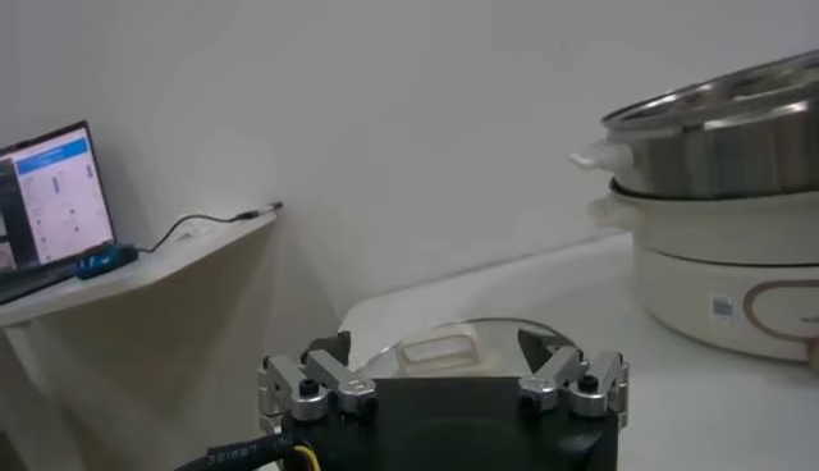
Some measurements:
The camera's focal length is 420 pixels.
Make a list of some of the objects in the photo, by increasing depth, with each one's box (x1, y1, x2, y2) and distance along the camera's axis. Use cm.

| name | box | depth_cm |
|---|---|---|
| white electric steamer pot | [571, 52, 819, 370] | 32.0 |
| laptop | [0, 122, 114, 305] | 77.4 |

